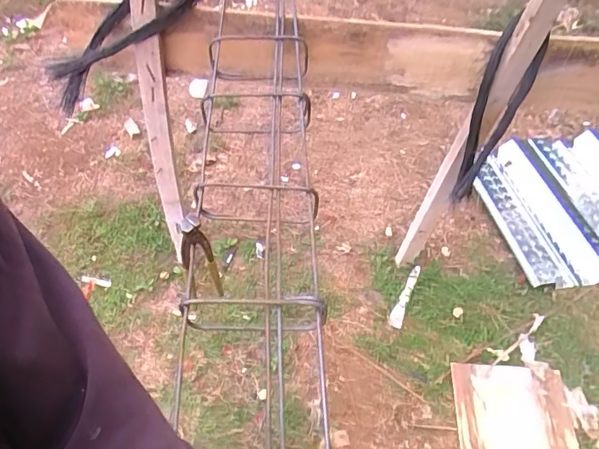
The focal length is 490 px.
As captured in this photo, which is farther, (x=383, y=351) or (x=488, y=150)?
(x=383, y=351)

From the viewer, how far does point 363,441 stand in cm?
129.6

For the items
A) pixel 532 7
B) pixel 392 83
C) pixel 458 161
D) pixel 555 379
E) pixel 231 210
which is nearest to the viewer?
pixel 532 7

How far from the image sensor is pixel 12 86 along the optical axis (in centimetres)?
200.2

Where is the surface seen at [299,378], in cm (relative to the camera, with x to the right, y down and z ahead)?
(-0.1, 43.3, 136.4)

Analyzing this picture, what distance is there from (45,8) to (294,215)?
1.745 m

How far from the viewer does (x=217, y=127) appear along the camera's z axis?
80.64 inches

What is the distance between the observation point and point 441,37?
100.0 centimetres

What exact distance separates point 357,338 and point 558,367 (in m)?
0.579

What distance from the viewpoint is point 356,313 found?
151.4 centimetres

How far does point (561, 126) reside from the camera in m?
2.133

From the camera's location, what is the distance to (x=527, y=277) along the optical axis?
1627mm

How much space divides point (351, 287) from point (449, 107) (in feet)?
3.235

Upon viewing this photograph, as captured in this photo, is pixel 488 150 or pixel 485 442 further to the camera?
pixel 485 442

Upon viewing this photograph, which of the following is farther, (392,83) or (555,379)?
(555,379)

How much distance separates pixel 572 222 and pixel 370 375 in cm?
95.5

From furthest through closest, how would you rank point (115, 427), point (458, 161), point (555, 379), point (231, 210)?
point (231, 210) → point (555, 379) → point (458, 161) → point (115, 427)

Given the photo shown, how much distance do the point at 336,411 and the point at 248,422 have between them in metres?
0.242

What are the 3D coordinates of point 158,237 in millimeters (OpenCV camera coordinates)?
(-475, 44, 1602)

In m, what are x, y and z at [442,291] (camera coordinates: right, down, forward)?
(0.448, 0.213, 1.564)

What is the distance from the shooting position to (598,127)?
6.925 feet

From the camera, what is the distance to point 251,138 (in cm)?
189.9

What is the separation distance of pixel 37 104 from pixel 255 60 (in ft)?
4.492
